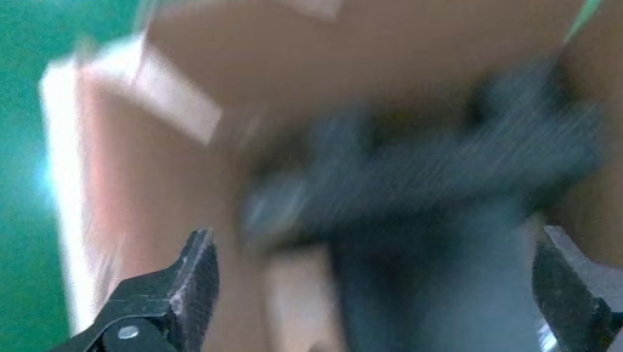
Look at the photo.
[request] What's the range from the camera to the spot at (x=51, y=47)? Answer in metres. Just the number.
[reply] 0.540
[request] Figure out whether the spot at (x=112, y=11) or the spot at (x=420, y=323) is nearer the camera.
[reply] spot at (x=420, y=323)
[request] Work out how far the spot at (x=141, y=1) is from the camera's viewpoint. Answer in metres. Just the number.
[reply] 0.533
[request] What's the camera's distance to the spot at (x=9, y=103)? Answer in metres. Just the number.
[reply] 0.537
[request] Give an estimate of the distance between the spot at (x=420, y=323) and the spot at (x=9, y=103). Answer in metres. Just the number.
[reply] 0.444
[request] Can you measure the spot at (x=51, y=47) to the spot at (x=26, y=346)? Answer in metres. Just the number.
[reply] 0.288
